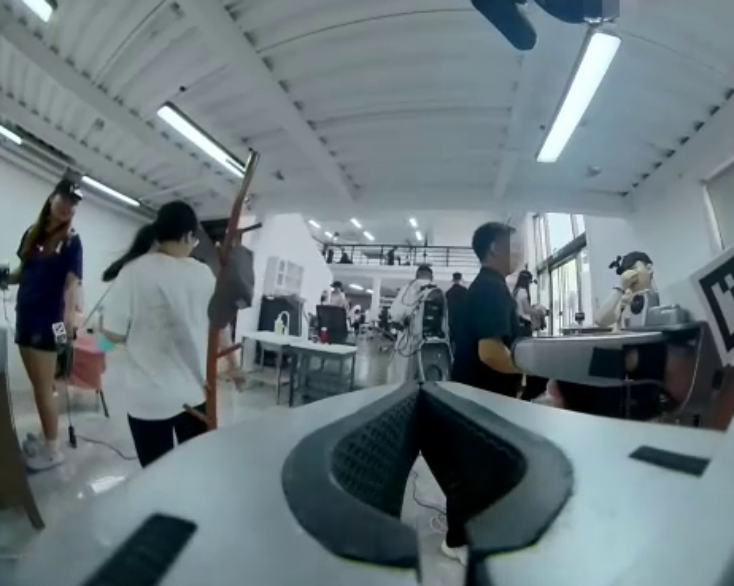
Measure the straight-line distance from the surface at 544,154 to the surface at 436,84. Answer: around 3.3 ft
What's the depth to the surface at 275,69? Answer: around 4.4 ft
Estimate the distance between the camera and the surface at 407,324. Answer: around 6.5 ft
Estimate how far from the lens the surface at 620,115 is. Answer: around 3.0 ft
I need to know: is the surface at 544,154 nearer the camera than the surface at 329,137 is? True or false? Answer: true
